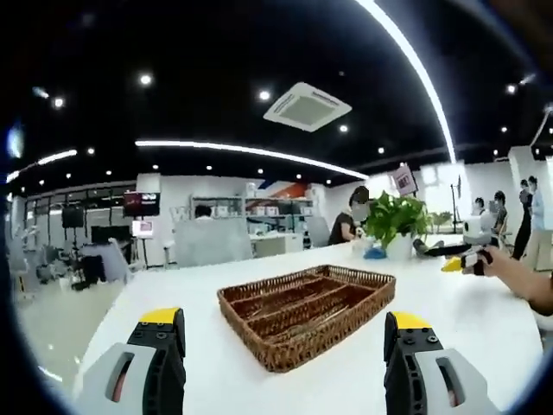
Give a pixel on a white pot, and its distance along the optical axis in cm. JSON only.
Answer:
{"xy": [399, 248], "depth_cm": 69.5}

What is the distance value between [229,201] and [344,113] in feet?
12.210

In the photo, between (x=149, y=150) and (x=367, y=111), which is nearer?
(x=367, y=111)

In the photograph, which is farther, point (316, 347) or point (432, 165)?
point (432, 165)

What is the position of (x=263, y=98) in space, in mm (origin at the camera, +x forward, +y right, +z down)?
(2077, -313, -1744)

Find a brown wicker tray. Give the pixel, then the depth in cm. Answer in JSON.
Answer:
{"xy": [307, 311], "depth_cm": 30.8}

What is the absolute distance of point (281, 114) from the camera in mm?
2380

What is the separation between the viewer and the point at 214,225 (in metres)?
1.028

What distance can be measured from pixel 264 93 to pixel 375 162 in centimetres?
357.8

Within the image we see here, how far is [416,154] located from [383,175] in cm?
132.0

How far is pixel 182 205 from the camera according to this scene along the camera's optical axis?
13.352ft

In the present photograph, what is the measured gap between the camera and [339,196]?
5.662 m

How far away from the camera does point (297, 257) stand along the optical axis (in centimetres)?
102.3

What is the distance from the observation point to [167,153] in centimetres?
336.1

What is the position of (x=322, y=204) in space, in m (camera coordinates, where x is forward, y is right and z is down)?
(5.756, 1.190, -0.628)

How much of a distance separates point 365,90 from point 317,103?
0.710 meters

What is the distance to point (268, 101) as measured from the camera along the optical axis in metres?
2.160

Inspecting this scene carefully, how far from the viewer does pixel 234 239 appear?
106.4 centimetres

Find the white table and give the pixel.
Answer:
(484, 320)

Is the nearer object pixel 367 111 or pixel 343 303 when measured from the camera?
pixel 343 303
